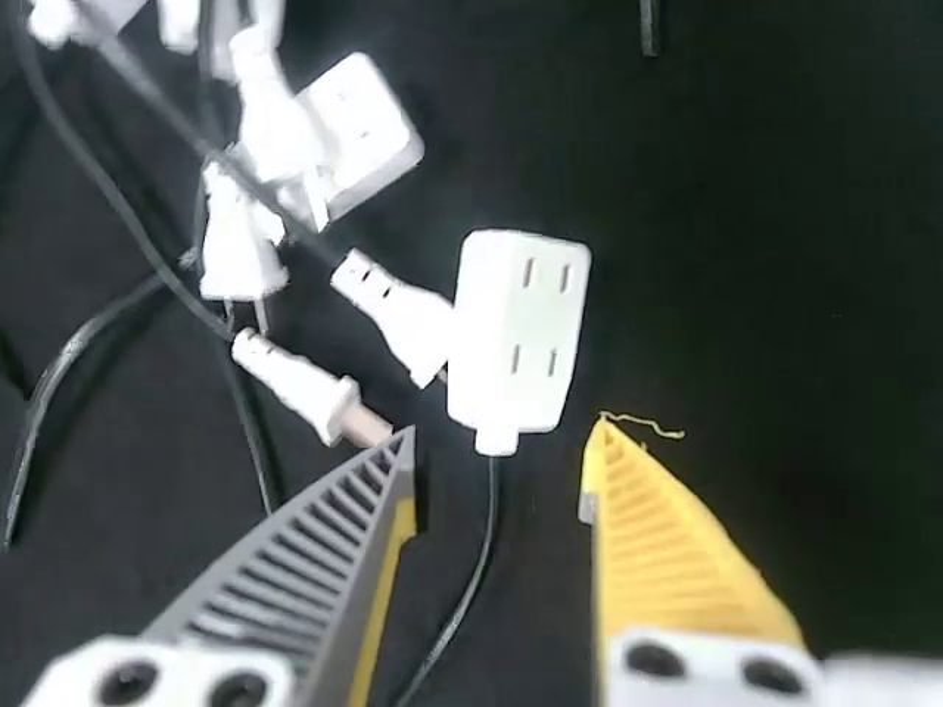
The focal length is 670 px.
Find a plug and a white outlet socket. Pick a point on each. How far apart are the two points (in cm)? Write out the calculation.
Plug: pixel (410, 315), depth: about 17.9 cm
White outlet socket: pixel (522, 280), depth: about 16.5 cm
Offset across the image: about 3.0 cm
Depth offset = 17.9 - 16.5 = 1.4 cm
Straight-line distance = sqrt(offset across the image^2 + depth offset^2) = sqrt(3.0^2 + 1.4^2) = 3.3 cm
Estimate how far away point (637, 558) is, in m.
0.096
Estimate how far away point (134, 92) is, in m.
0.209
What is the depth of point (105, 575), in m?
0.206
